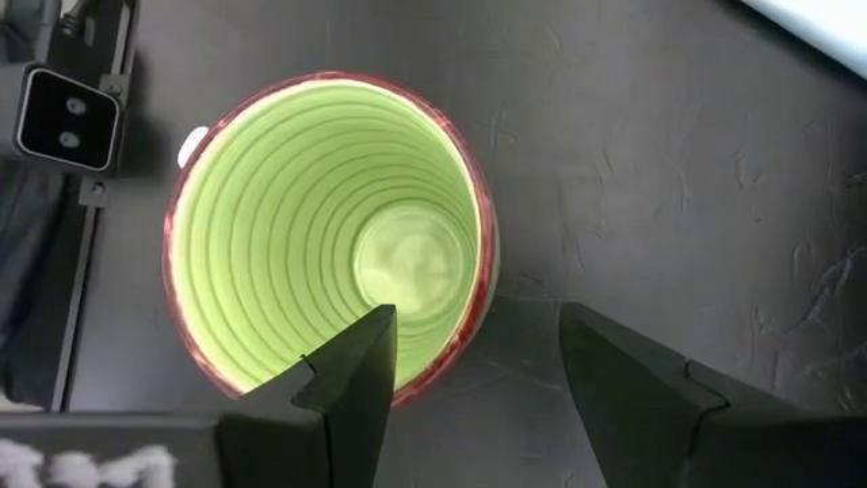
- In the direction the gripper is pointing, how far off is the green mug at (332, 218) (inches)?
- 2.6 inches
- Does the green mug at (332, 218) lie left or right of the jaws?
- left
